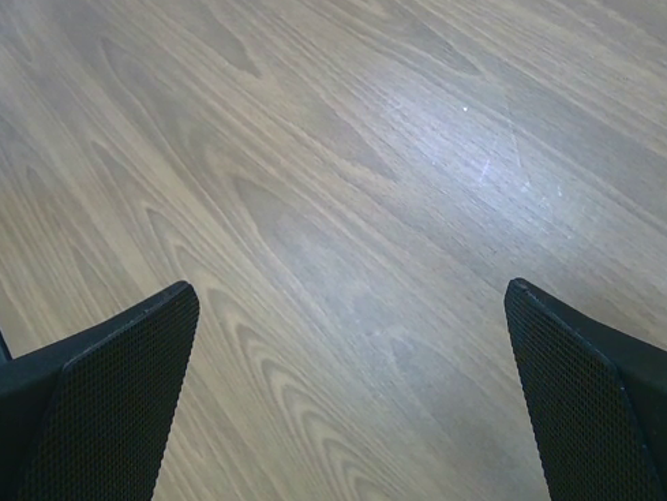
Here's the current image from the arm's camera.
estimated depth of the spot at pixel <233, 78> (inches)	14.9
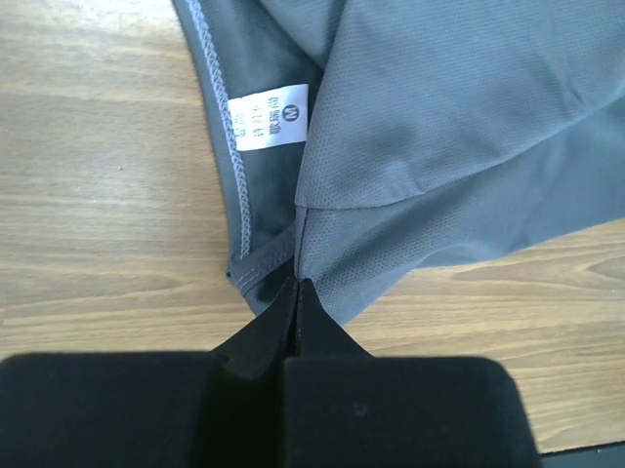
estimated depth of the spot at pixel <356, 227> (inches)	6.5
